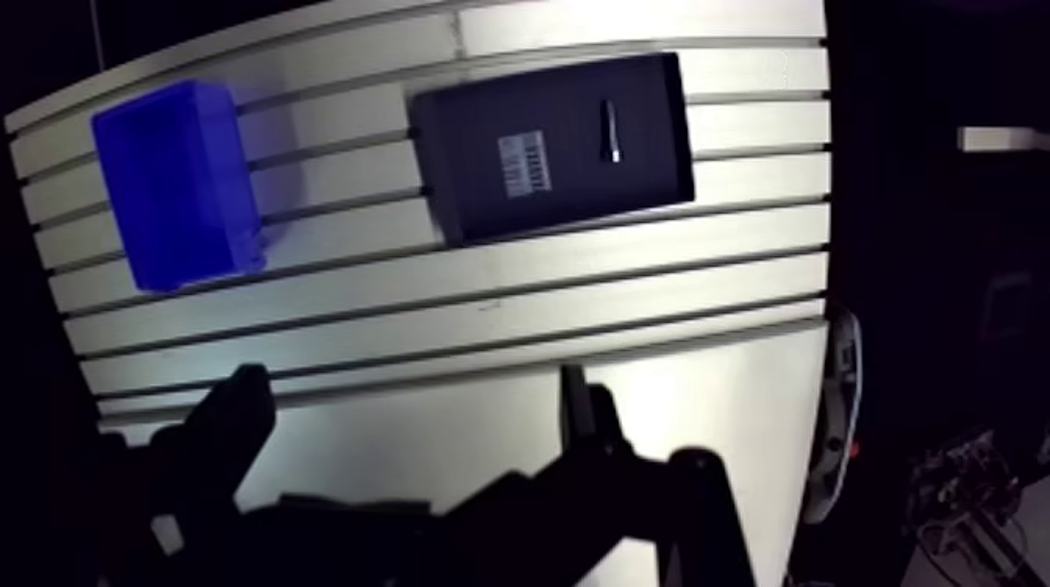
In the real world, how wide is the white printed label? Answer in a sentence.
That'd be about 1.5 in.
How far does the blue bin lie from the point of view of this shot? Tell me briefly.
Maybe 17.5 in.
